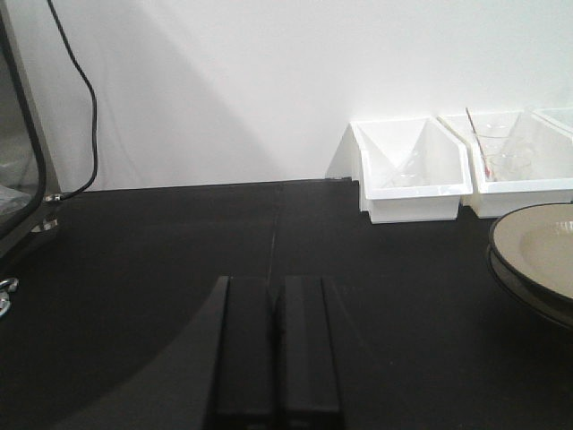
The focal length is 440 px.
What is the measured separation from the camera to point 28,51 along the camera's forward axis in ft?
2.70

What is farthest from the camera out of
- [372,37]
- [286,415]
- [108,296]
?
[372,37]

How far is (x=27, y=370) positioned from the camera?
1.549 ft

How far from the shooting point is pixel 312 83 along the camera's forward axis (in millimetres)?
823

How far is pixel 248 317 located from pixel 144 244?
0.64m

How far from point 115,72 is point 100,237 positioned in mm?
316

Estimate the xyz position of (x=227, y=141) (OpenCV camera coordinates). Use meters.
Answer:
(-0.096, -0.107, 0.876)

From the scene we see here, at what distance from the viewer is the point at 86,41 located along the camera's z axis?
0.82 meters

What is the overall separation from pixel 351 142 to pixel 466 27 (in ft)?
0.91

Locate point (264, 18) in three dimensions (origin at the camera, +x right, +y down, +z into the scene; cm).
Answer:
(-2.1, -31.1, 78.3)

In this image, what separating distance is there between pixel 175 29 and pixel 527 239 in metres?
0.65

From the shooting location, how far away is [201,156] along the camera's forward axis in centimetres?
89.2

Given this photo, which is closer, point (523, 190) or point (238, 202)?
point (523, 190)

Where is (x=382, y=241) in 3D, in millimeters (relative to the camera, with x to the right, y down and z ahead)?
(155, 68, 646)

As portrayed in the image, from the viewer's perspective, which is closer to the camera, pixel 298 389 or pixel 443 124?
pixel 298 389

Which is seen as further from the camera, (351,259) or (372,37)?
(372,37)

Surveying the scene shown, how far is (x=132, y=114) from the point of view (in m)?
0.86

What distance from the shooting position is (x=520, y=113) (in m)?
0.81

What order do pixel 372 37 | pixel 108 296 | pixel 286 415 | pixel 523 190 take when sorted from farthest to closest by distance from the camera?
1. pixel 372 37
2. pixel 523 190
3. pixel 108 296
4. pixel 286 415

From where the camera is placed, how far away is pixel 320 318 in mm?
96

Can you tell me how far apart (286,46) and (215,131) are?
21.1cm

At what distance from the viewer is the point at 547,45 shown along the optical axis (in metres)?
0.77

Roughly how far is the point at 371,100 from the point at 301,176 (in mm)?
200
